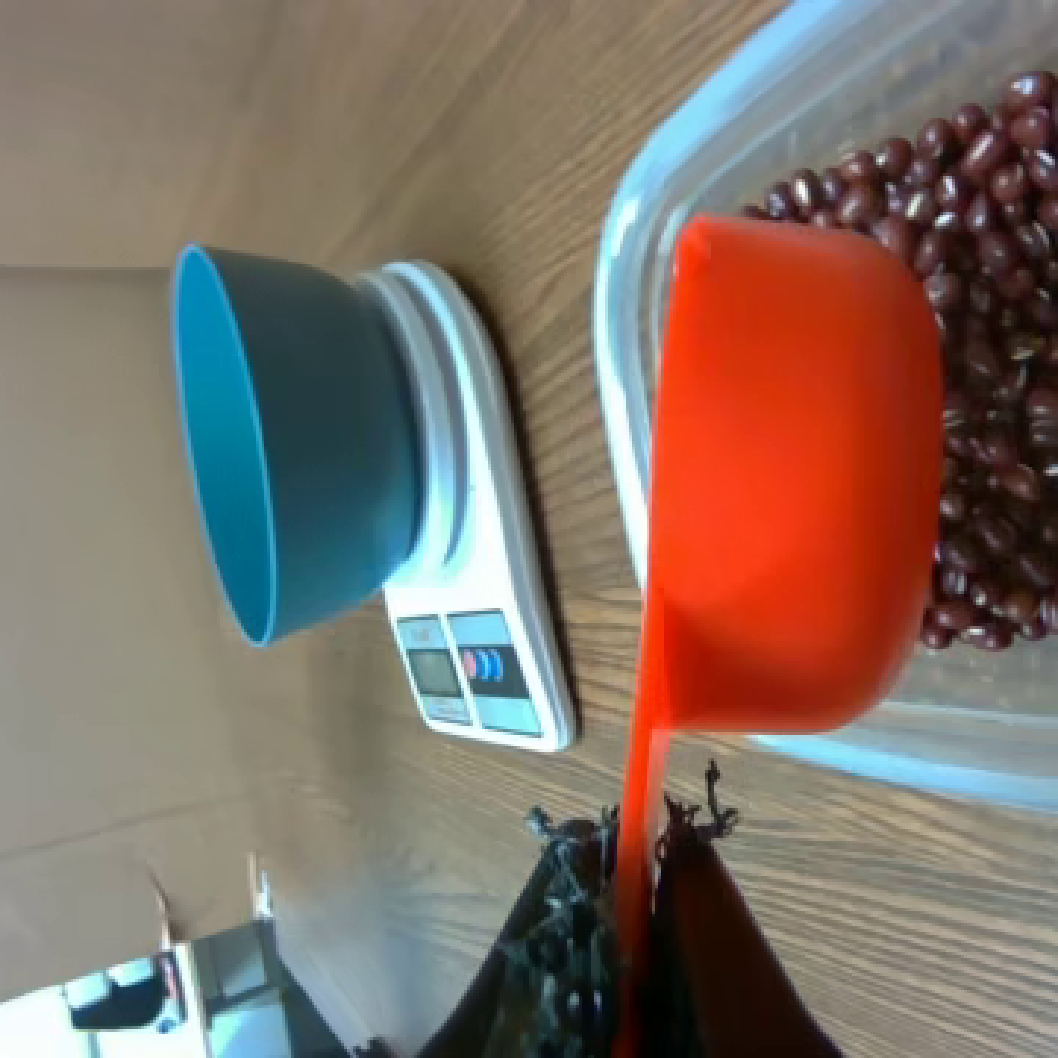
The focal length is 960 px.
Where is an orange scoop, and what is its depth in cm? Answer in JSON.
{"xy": [797, 377], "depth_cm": 8.9}
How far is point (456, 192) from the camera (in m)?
0.412
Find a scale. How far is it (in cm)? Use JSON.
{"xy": [465, 592], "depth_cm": 40.8}
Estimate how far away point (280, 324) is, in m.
0.340
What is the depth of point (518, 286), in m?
0.378
